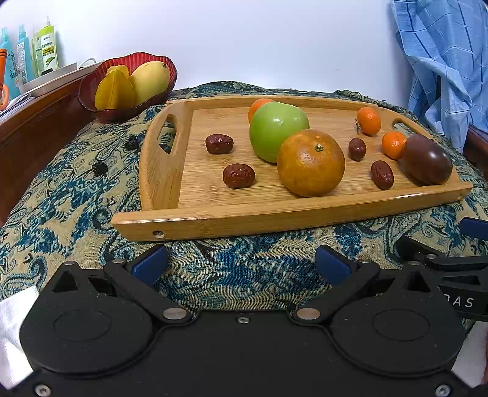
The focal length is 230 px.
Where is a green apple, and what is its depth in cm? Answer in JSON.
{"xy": [276, 130], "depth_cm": 19.5}
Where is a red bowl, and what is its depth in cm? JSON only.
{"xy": [88, 101], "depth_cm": 36.4}
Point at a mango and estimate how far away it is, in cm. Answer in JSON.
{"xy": [149, 81], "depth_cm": 36.1}
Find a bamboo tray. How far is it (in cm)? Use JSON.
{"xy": [213, 214], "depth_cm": 14.6}
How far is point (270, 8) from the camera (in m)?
0.48
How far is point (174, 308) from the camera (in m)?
0.06
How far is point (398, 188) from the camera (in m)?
0.20
